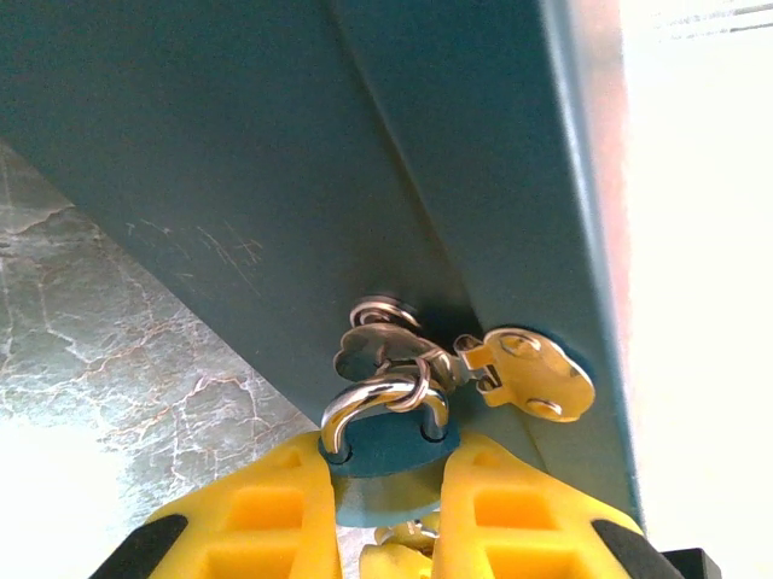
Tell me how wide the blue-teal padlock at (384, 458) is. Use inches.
Probably around 0.9 inches.
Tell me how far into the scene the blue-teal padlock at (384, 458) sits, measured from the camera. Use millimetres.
Roughly 77 millimetres.
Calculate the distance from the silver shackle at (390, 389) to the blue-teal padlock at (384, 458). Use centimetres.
Around 1.4 centimetres.
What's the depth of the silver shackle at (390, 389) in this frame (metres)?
Depth: 0.071 metres.
